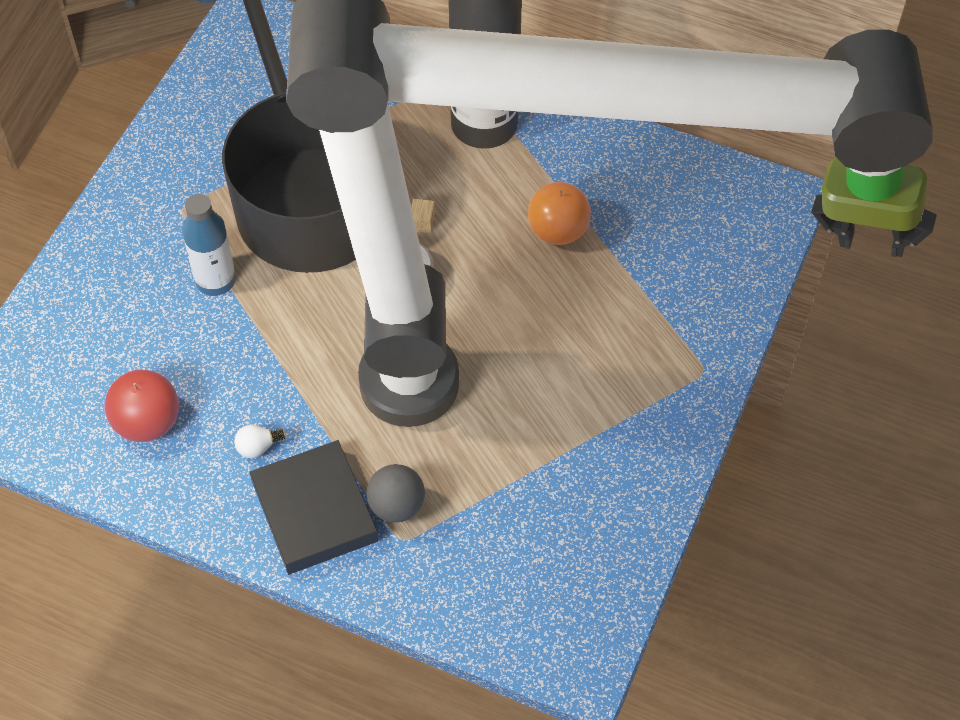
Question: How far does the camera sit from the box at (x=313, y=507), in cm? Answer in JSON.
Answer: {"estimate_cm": 188}

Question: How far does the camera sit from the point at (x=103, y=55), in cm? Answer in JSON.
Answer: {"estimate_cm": 323}

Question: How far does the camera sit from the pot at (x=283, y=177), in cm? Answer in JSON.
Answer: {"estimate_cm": 215}

